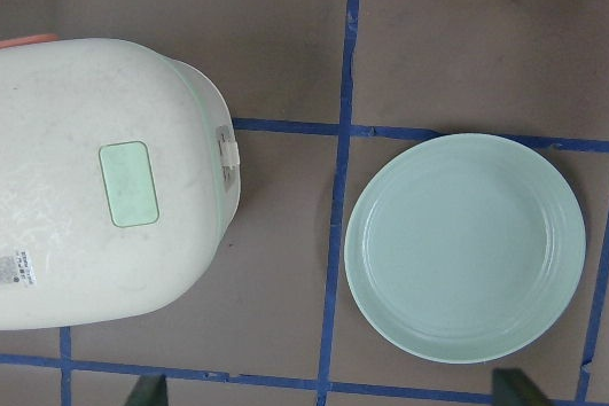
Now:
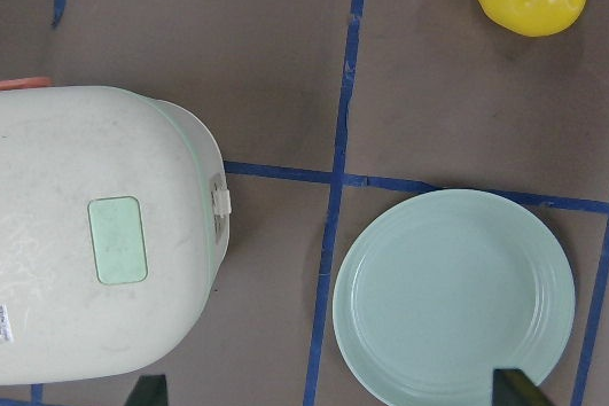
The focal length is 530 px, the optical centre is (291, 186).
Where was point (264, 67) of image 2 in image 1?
[267, 21]
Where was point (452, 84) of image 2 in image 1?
[456, 29]
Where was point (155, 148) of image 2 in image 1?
[160, 93]
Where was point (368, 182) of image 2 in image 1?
[375, 132]
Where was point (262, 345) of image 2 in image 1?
[278, 297]
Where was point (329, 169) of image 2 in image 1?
[336, 120]
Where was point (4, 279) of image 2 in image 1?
[24, 225]
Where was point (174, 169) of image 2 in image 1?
[180, 113]
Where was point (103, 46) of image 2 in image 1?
[109, 9]
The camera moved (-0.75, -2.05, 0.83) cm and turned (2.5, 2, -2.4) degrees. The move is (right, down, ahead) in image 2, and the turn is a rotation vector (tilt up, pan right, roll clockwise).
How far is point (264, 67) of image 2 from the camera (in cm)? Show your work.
Match in image 1: (267, 21)
Lens distortion: small
Corrected for the turn = (267, 21) rotated by (-2.5, -2, 2.4) degrees = (255, 45)
Disparity in y = 45 - 67 = -22 px
Pixels from centre = 45 - 186 = -141 px
Depth = (focal length · move down - pixels from centre · move ahead) / disparity = (530 · (-2.05) - (-141) · 0.83) / (-22) = (-1086.5 - (-117.03)) / (-22) = -969.47 / (-22) = 44.1 cm
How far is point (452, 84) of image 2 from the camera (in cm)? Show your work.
Match in image 1: (456, 29)
Lens distortion: small
Corrected for the turn = (456, 29) rotated by (-2.5, -2, 2.4) degrees = (440, 62)
Disparity in y = 62 - 84 = -22 px
Pixels from centre = 62 - 186 = -124 px
Depth = (focal length · move down - pixels from centre · move ahead) / disparity = (530 · (-2.05) - (-124) · 0.83) / (-22) = (-1086.5 - (-102.92)) / (-22) = -983.58 / (-22) = 44.7 cm
